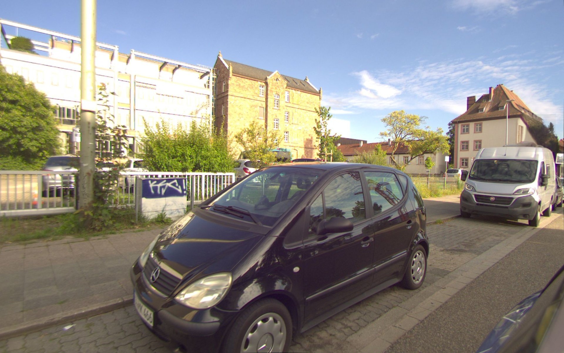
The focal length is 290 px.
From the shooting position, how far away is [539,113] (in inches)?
2455

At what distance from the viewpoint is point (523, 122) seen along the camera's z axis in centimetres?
5148

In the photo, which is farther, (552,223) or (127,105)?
(127,105)

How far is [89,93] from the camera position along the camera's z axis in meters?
5.86

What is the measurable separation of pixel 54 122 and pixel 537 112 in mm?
85281

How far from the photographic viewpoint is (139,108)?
41774 mm

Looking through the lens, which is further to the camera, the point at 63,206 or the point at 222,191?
the point at 63,206

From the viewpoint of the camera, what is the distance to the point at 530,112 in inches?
2294

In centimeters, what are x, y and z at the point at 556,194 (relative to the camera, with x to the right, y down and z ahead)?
(1081, 81, 1132)

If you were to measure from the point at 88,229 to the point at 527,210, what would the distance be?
37.2 feet

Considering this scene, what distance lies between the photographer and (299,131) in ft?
198

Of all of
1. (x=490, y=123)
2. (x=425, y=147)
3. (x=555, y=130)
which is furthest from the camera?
(x=555, y=130)

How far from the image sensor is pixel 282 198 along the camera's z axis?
10.7 ft

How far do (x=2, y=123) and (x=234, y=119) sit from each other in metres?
31.0

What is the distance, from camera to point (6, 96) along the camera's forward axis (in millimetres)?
26050

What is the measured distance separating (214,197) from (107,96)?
4.13 metres

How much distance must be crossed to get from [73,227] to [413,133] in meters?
16.5

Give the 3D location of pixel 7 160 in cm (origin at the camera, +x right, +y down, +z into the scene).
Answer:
(-2646, -122, 2845)

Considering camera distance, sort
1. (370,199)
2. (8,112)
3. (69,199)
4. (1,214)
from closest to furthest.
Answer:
(370,199)
(69,199)
(1,214)
(8,112)

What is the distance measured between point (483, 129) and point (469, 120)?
10.3 feet

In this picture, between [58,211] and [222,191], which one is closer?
[222,191]

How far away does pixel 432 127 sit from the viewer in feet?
65.8

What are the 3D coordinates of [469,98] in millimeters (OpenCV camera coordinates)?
(40206, -14994, 61188)
